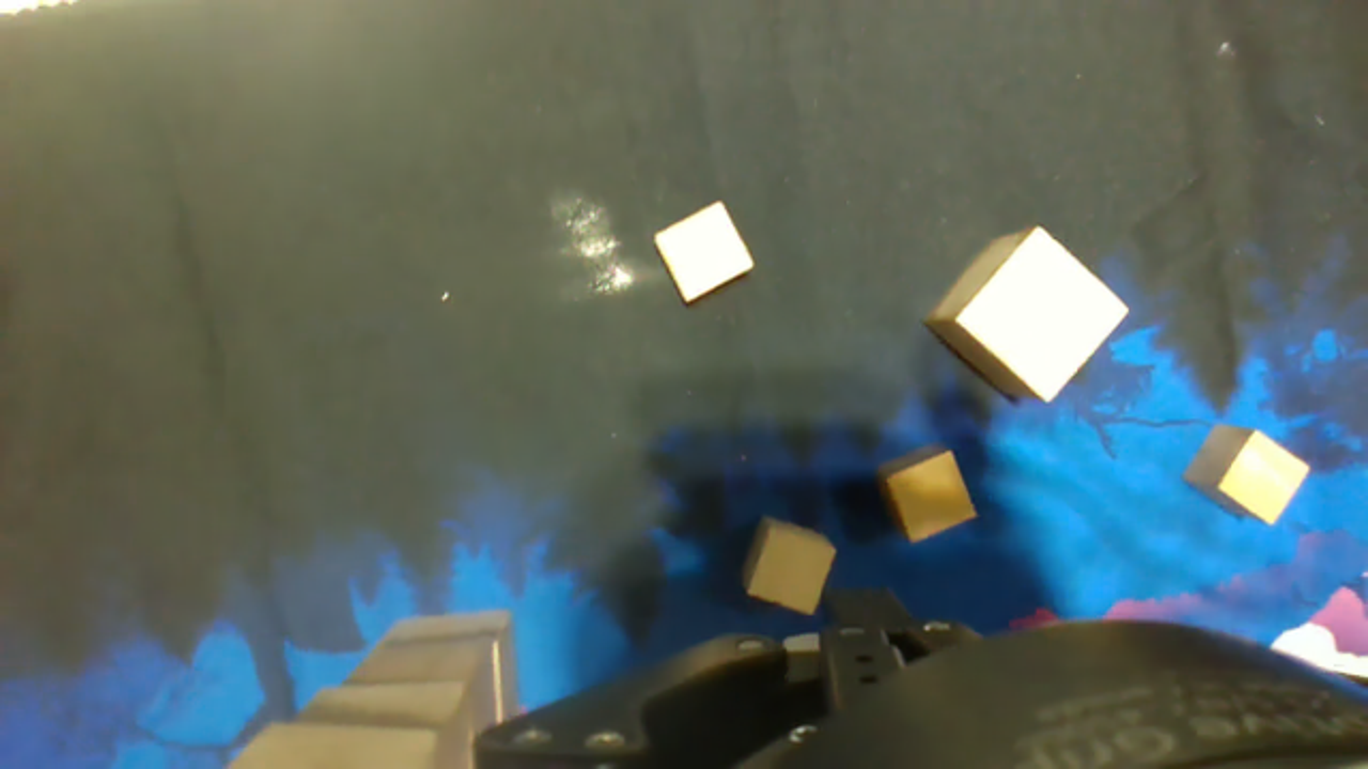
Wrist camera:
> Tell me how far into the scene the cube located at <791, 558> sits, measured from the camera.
40.3 cm
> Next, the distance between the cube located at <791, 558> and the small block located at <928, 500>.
6.2 cm
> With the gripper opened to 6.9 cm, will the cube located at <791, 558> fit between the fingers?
yep
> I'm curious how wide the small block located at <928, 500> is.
3.2 cm
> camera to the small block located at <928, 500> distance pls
40.6 cm
